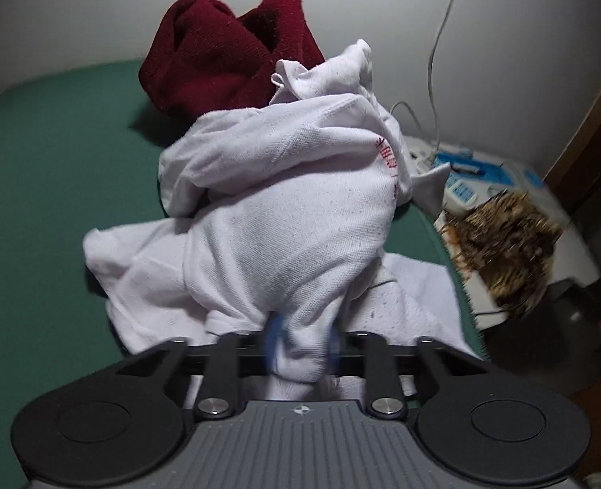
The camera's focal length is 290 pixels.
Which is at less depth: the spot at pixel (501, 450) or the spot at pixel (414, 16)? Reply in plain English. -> The spot at pixel (501, 450) sits closer.
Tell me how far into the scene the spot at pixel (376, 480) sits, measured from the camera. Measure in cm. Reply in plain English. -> It's about 3.4 cm away.
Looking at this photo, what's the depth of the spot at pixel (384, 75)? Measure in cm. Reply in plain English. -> Close to 50.9 cm.
